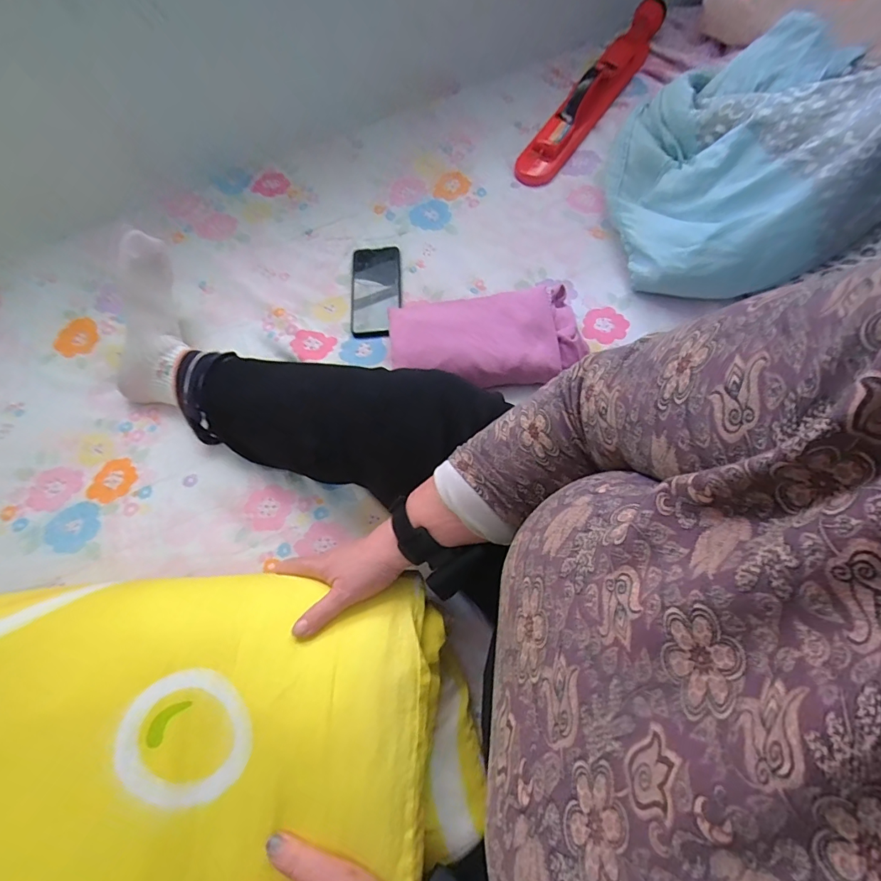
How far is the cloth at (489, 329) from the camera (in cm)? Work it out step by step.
Edge pixels: (389, 356), (579, 329)
True size ≈ 27.0 cm
Size in pixels = sqrt((579 - 389)^2 + (356 - 329)^2) = 192 px
Focal length ≈ 450 px
Depth = focal length * true size / size in pixels = 450 * 27.0 / 192 = 63.3 cm
